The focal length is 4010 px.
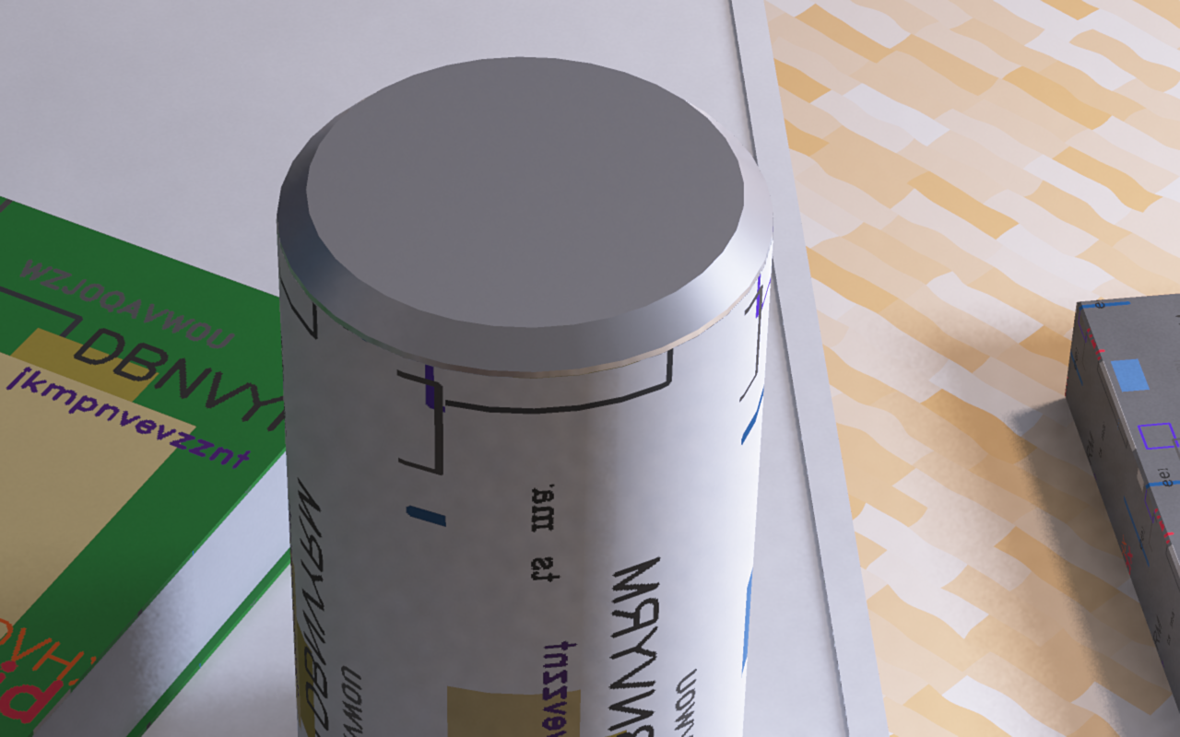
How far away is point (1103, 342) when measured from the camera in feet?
3.245

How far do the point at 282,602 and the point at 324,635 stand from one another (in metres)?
0.087

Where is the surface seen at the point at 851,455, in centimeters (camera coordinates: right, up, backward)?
(6.5, -2.2, -100.4)

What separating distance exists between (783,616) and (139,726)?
0.343 feet

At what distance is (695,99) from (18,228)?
0.459 feet

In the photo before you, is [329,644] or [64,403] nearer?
[329,644]

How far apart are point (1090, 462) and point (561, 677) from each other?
0.475m

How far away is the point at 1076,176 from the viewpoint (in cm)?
109.2

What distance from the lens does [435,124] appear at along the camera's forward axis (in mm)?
541

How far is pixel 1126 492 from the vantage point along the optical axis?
96.8 cm

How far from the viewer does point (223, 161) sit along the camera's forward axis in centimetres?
73.2

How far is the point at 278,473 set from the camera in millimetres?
640

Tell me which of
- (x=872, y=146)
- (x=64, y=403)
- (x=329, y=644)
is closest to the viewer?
(x=329, y=644)

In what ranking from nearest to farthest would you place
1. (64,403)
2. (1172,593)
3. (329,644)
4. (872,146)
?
(329,644)
(64,403)
(1172,593)
(872,146)

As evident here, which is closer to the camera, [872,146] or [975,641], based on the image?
[975,641]

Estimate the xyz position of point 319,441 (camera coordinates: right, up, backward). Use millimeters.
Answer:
(-36, -10, -535)

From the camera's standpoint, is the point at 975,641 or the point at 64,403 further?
the point at 975,641

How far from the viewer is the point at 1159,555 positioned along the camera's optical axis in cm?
94.3

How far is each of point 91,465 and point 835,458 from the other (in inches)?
4.99

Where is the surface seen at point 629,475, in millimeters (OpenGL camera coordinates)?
(5, -14, -524)

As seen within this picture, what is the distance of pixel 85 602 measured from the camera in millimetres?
608

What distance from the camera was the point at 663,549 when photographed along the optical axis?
53.7cm

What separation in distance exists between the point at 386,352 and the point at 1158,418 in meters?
0.483
